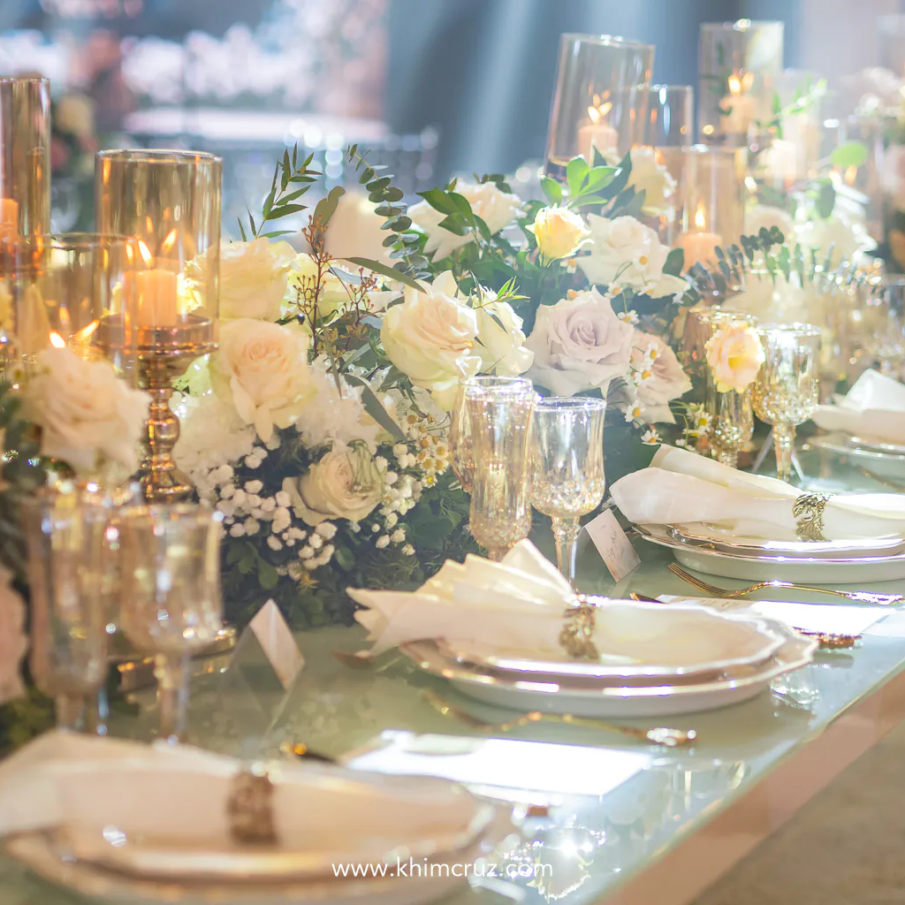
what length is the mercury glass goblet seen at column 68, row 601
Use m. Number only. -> 0.16
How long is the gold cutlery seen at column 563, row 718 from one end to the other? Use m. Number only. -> 0.21
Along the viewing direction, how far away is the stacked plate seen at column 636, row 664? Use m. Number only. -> 1.64
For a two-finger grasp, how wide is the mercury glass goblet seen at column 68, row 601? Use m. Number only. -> 0.05
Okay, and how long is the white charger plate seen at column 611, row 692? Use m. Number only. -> 0.30
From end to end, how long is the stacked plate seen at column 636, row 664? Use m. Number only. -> 0.30
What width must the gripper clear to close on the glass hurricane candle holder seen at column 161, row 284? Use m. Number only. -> 0.09
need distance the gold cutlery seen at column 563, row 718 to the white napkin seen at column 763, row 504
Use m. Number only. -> 0.56
